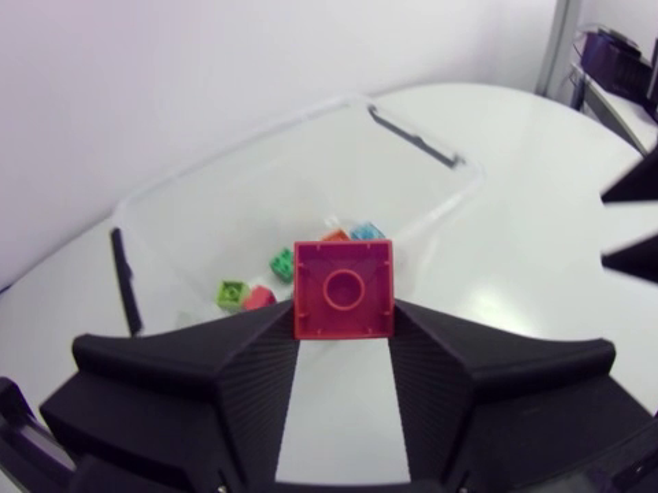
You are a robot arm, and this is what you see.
**Looking at this photo, what's the depth of pixel 163,215?
1: 26.4 cm
2: 18.0 cm**
1

**What is the distance between the camera and pixel 373,55?
1: 28.2 cm
2: 58.1 cm**
2

**How much deeper does pixel 139,269 sit in the image than pixel 390,384?
1: 24.7 cm
2: 53.6 cm
3: 11.4 cm**
3

**Give the 3D distance separating pixel 390,384 and pixel 206,211.
1: 56.0 cm
2: 25.7 cm**
2

**What's the camera-distance offset of pixel 465,225 beyond pixel 206,211?
1: 11.4 cm
2: 2.6 cm
3: 5.5 cm
4: 1.3 cm**
1

**Between pixel 373,55 and pixel 163,215, what's the distance?
1: 56.1 cm
2: 25.6 cm**
1

**Estimate the distance from the camera to pixel 484,100.
1: 114.6 cm
2: 62.9 cm
3: 208.8 cm**
2

**Compute the norm of the vector from pixel 465,225 to pixel 139,269.
1: 48.6 cm
2: 31.9 cm
3: 113.2 cm
4: 74.2 cm**
1

